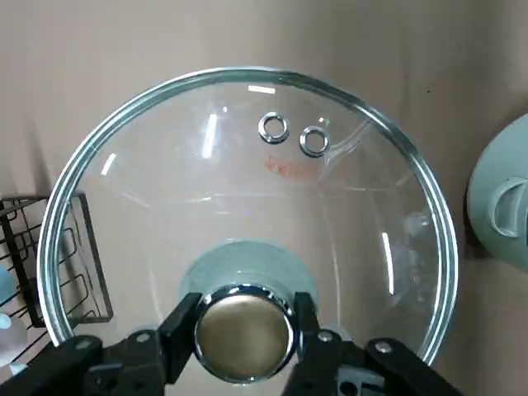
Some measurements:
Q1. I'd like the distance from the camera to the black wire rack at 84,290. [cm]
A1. 53.9 cm

